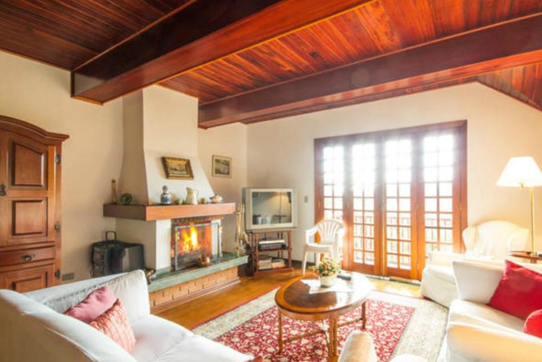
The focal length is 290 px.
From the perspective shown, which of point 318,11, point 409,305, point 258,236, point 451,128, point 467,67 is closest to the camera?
point 318,11

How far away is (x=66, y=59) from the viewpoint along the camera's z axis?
3.09m

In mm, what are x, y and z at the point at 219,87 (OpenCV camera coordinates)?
(-670, -1209, 3810)

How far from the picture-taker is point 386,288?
12.5 feet

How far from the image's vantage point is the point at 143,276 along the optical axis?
6.96 feet

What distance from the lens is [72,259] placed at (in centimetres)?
342

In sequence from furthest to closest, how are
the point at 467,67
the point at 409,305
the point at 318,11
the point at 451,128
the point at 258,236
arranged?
the point at 258,236
the point at 451,128
the point at 409,305
the point at 467,67
the point at 318,11

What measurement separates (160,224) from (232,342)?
5.36 ft

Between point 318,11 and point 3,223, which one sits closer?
point 318,11

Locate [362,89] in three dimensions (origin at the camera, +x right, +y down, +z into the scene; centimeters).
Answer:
(92, -92, 289)

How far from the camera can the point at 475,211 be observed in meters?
3.66

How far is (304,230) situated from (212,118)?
2380 mm

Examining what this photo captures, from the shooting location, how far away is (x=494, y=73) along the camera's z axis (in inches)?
125

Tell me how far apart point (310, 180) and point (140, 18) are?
3456mm

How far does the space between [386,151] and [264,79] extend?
216 centimetres

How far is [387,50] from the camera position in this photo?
265 centimetres

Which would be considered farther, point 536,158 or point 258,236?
point 258,236

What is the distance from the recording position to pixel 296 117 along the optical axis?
205 inches

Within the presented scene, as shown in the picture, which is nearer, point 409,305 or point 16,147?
point 16,147

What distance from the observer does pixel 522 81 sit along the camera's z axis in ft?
10.1

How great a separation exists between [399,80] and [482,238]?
225cm

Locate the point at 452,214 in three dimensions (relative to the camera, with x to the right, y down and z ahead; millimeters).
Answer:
(2449, 451, 3842)

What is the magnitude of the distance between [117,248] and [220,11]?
2.76 meters
